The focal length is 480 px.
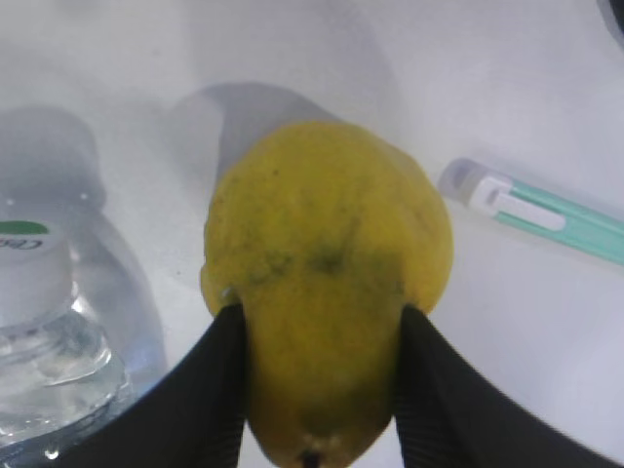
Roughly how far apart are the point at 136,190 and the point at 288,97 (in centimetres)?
5.6

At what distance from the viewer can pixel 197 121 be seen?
0.14 metres

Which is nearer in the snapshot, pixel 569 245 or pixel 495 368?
pixel 569 245

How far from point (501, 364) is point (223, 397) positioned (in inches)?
6.16

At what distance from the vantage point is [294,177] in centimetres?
10.9

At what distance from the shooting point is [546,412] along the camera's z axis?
0.22 meters

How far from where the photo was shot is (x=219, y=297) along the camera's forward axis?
116 mm

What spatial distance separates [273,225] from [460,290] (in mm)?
107

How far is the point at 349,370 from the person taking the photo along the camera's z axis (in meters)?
0.09

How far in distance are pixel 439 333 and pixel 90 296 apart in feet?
0.39

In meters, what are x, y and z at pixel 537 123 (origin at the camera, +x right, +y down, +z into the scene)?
(0.075, -0.032, 0.162)

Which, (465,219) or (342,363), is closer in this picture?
(342,363)

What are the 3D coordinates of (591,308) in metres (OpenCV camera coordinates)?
(0.115, 0.038, 0.200)

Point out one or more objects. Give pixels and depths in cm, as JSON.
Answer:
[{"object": "pear", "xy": [328, 245], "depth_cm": 10.2}]

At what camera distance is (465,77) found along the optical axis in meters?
0.15

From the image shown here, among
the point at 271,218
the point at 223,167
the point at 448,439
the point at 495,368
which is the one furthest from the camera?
the point at 495,368

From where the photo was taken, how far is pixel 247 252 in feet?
0.35

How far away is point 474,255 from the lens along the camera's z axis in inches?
7.11
